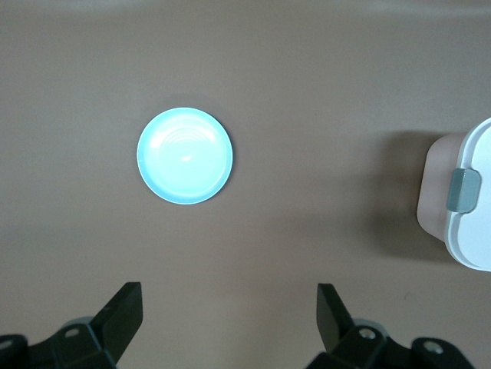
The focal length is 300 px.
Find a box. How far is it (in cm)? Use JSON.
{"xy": [468, 208], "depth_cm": 43.6}
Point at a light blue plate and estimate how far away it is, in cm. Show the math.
Position in the image: (185, 156)
Edges: (150, 121), (219, 190)
Apparent size = √((219 - 150)² + (190 - 121)²) = 98 px
True size ≈ 18.9 cm
Distance = focal length · true size / apparent size = 300 · 18.9 / 98 = 57.9 cm
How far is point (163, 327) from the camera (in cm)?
63.6
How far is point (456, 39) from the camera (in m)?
0.555
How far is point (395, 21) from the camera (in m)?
0.554
